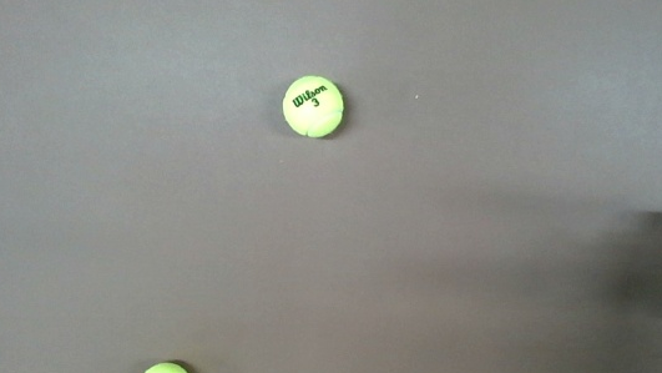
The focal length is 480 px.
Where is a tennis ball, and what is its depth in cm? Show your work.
Position in the image: (312, 101)
Endpoints: (283, 106), (343, 106)
Size in pixels = 343 − 283 = 60 px
True size ≈ 6.8 cm
Distance from the camera = focal length × true size ÷ size in pixels = 480 × 6.8 ÷ 60 = 54.4 cm
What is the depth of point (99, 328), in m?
0.67
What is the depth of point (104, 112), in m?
0.60
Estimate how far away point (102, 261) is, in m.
0.65
